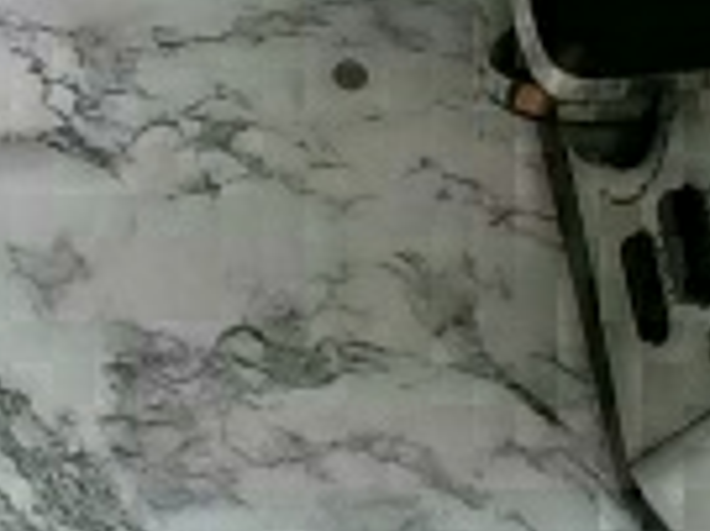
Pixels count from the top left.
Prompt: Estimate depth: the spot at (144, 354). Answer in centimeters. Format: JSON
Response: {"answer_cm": 26.3}

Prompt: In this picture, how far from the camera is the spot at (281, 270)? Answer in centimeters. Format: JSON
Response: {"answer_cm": 27.3}

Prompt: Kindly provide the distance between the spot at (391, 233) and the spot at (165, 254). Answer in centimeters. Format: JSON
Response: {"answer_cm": 3.9}

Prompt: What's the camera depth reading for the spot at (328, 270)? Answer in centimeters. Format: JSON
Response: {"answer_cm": 27.5}

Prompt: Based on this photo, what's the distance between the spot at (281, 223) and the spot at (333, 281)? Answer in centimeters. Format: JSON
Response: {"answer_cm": 1.3}

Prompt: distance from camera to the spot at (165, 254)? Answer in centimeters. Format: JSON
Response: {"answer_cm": 27.0}

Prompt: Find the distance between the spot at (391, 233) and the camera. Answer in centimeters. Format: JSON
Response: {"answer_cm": 27.9}

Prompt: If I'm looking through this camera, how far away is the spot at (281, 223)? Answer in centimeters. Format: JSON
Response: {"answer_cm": 27.6}

